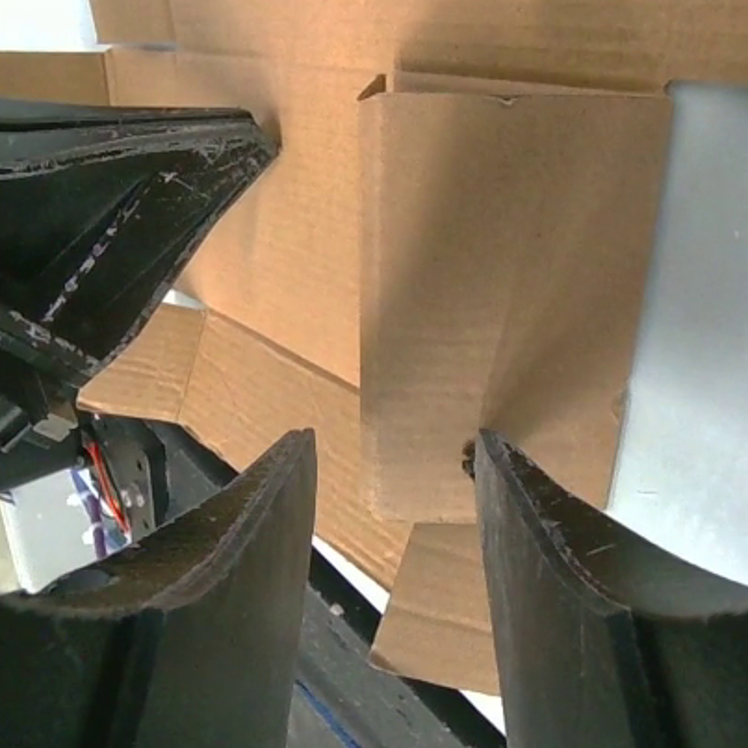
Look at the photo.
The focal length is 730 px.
If the end effector travels 0.03 meters straight along where it's pointed, does it stop short of the cardboard at column 620, row 0? Reply YES or NO. -> YES
How far apart sideways are the gripper tips and the cardboard at column 620, row 0, and in what direction? Report lengths in metres. -> right by 0.039 meters
